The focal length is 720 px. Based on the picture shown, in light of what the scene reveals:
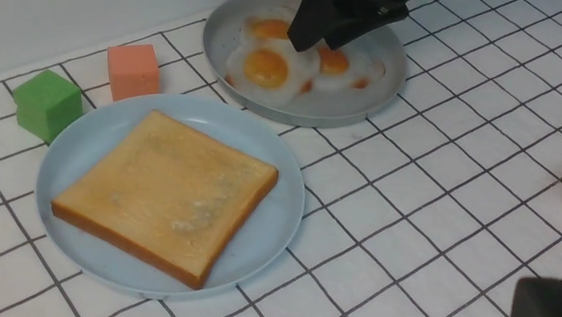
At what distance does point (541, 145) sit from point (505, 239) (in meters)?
0.13

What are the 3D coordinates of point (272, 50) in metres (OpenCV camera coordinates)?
(-0.008, -0.096, 0.644)

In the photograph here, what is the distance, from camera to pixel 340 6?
0.53m

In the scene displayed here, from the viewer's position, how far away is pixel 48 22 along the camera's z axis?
1.938 feet

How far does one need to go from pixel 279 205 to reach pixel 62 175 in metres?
0.16

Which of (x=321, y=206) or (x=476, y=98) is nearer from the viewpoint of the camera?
(x=321, y=206)

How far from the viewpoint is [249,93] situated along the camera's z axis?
614 millimetres

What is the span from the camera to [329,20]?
21.24 inches

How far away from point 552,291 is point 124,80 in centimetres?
49.8

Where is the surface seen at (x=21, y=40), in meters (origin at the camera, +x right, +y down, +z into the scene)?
(-0.210, -0.096, 0.586)

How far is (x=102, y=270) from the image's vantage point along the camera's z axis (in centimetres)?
47.3

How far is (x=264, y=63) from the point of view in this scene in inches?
24.82

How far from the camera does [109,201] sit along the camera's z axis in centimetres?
49.0

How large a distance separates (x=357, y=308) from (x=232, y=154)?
14.6 cm

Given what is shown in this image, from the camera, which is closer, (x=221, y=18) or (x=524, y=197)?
(x=524, y=197)

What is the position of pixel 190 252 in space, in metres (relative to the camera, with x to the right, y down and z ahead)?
(-0.059, 0.062, 0.472)

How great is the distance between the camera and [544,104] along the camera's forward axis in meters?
0.69

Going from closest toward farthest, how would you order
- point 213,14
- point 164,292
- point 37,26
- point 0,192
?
point 164,292 < point 0,192 < point 37,26 < point 213,14

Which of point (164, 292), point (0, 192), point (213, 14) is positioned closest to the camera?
point (164, 292)

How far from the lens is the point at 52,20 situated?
592 mm

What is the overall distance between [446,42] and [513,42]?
0.07 meters

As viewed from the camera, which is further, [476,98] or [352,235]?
[476,98]

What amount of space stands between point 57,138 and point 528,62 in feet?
1.52
